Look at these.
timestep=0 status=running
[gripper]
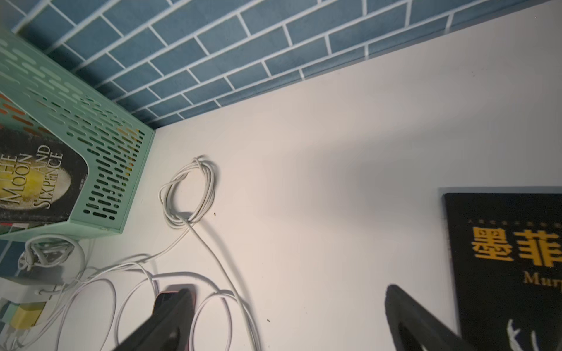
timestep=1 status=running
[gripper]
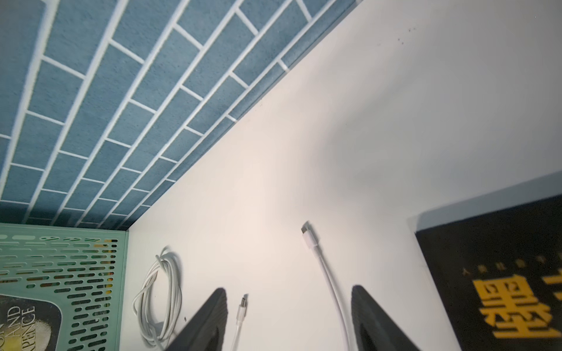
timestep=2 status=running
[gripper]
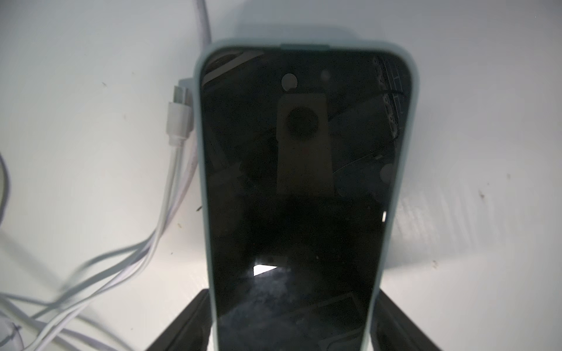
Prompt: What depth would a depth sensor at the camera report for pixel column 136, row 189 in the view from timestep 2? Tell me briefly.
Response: About 11.0 cm from the camera.

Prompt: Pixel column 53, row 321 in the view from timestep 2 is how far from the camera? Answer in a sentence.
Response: I'd estimate 14.6 cm.

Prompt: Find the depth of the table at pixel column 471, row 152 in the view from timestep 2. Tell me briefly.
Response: Roughly 8.6 cm from the viewpoint.

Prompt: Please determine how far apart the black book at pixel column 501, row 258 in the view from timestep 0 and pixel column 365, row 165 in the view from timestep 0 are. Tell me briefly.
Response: Roughly 15.5 cm.

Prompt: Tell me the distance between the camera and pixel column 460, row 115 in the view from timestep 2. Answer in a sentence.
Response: The depth is 8.3 cm.

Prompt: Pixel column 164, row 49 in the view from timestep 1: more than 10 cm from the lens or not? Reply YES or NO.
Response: YES

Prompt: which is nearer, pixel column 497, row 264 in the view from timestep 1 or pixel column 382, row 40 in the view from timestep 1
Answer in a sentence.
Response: Pixel column 497, row 264 in the view from timestep 1 sits closer.

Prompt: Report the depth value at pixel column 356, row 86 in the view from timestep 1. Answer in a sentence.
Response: I'd estimate 21.7 cm.

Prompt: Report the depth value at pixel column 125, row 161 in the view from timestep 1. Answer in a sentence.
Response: It's roughly 37.9 cm from the lens.

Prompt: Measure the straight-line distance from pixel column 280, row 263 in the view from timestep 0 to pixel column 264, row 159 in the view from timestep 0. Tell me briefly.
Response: Roughly 16.7 cm in a straight line.

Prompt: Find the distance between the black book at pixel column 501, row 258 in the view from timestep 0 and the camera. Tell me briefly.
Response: Somewhere near 18.1 cm.

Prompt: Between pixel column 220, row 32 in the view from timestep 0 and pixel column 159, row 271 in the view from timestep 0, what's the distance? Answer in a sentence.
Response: It's about 40.7 cm.

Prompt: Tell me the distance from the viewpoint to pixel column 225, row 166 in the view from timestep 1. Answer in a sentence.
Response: Pixel column 225, row 166 in the view from timestep 1 sits about 33.0 cm away.

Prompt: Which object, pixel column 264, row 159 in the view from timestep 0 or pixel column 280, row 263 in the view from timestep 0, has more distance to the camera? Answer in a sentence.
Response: Pixel column 264, row 159 in the view from timestep 0 is more distant.

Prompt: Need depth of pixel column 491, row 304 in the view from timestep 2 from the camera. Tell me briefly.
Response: Roughly 10.4 cm from the viewpoint.

